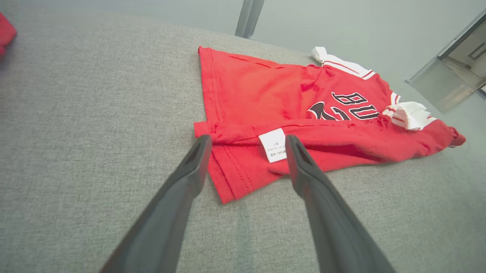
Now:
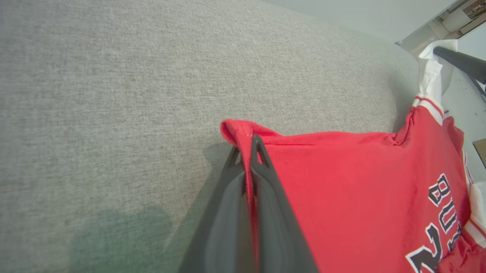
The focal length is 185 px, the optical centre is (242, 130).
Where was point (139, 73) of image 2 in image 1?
[194, 60]
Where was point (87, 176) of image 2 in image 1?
[171, 87]
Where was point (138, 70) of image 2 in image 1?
[194, 59]
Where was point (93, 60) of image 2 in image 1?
[176, 53]
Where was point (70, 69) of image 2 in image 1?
[167, 55]
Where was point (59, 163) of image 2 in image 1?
[161, 81]
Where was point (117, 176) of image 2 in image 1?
[183, 89]
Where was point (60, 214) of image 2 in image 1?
[160, 95]
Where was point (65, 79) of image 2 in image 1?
[165, 58]
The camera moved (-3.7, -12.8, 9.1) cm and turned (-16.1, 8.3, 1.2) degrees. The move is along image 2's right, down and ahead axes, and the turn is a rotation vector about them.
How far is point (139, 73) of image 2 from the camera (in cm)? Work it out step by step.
Match in image 1: (194, 60)
Lens distortion: small
Corrected for the turn = (194, 60) rotated by (16.1, -8.3, -1.2) degrees = (150, -14)
Shift in y = -14 - 73 = -87 px
Pixels from centre = -14 - 130 = -144 px
Depth = (focal length × move down - pixels from centre × move ahead) / shift = (185 × (-12.8) - (-144) × 9.1) / (-87) = (-2368 - (-1310.4)) / (-87) = -1057.6 / (-87) = 12.2 cm
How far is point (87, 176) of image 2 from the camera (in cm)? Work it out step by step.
Match in image 1: (171, 87)
Lens distortion: small
Corrected for the turn = (171, 87) rotated by (16.1, -8.3, -1.2) degrees = (125, 23)
Shift in y = 23 - 176 = -153 px
Pixels from centre = 23 - 130 = -107 px
Depth = (focal length × move down - pixels from centre × move ahead) / shift = (185 × (-12.8) - (-107) × 9.1) / (-153) = (-2368 - (-973.7)) / (-153) = -1394.3 / (-153) = 9.1 cm
